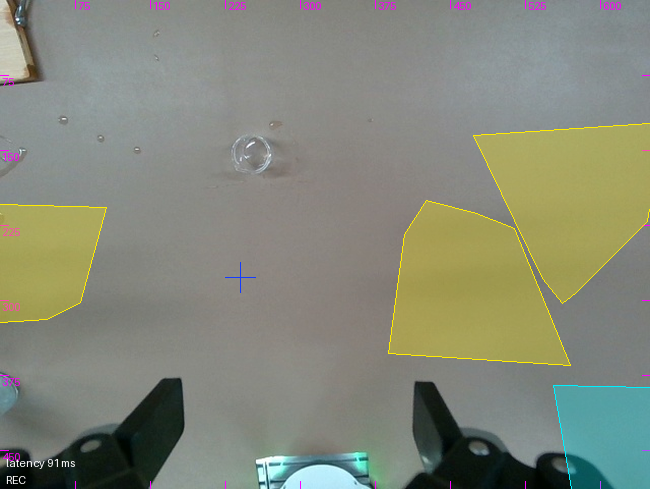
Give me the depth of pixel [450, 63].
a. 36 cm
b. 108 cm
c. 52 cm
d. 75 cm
c. 52 cm
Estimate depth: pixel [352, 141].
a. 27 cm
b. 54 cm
b. 54 cm
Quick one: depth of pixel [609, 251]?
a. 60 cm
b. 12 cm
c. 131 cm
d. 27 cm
a. 60 cm
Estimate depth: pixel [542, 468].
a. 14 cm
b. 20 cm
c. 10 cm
c. 10 cm
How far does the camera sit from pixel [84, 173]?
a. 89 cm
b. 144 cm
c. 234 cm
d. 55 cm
d. 55 cm
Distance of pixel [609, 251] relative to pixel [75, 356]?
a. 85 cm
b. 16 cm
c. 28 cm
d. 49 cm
a. 85 cm
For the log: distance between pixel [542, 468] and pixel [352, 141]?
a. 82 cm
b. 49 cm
b. 49 cm
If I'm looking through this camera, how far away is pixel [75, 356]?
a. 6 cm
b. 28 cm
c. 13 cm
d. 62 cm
d. 62 cm
